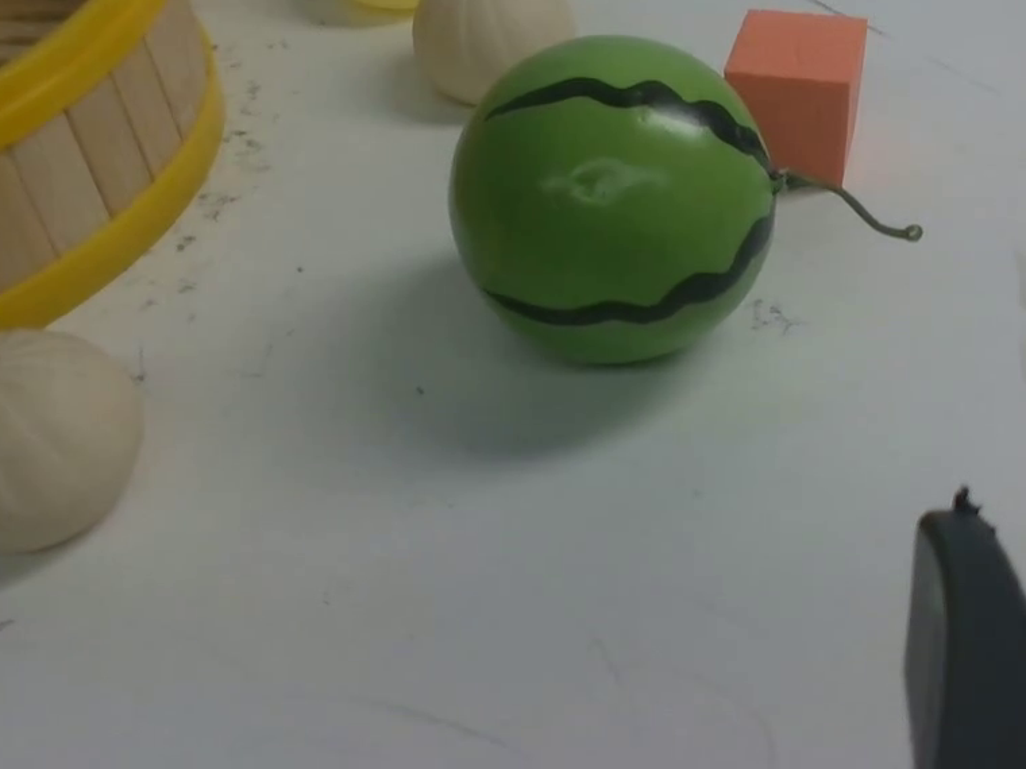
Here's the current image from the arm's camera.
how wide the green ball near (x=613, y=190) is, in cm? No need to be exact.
Roughly 7 centimeters.
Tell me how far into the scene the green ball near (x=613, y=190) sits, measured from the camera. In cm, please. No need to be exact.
Roughly 25 centimeters.
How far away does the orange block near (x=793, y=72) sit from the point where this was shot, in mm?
Roughly 317 millimeters.
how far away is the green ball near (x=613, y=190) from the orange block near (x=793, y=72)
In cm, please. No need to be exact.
Roughly 9 centimeters.
